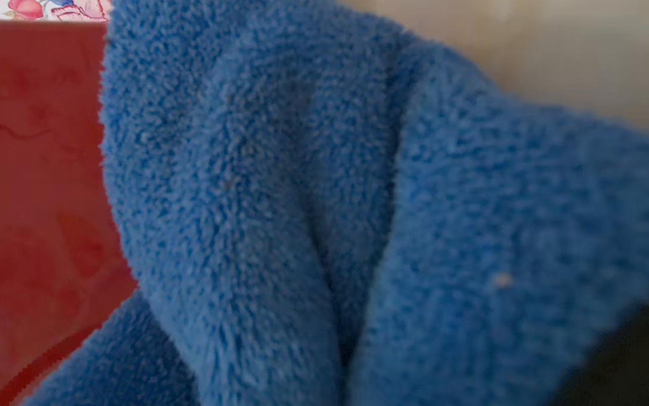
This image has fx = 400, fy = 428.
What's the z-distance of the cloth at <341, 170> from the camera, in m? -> Roughly 0.075 m.
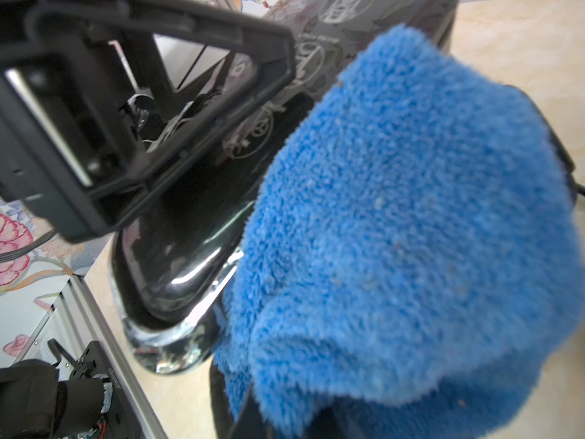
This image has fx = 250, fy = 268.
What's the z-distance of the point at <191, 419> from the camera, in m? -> Roughly 0.315 m.
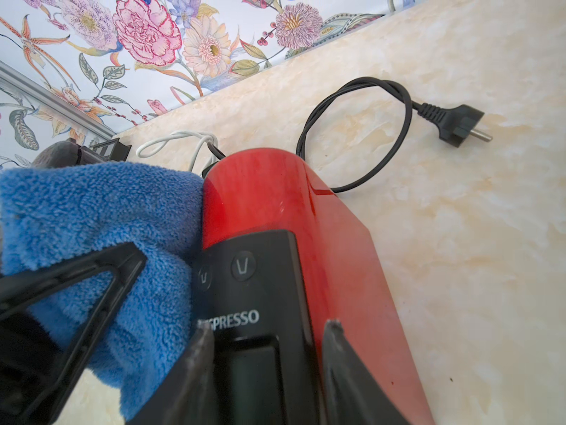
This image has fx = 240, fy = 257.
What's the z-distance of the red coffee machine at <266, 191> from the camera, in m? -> Roughly 0.129 m.
